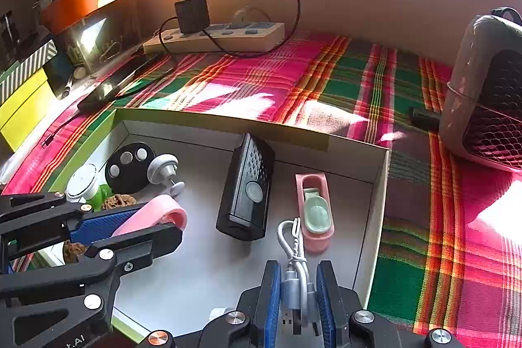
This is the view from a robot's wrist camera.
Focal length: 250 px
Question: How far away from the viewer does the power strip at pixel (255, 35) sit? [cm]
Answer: 28.9 centimeters.

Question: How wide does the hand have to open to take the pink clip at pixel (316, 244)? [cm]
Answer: 1.7 centimeters.

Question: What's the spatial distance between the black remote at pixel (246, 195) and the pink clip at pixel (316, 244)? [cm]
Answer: 4.8 centimeters.

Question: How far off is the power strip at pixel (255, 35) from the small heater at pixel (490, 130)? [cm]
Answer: 30.6 centimeters.

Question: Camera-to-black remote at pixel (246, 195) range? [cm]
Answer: 14.0 centimeters.

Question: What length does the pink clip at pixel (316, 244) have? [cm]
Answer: 4.6 centimeters.

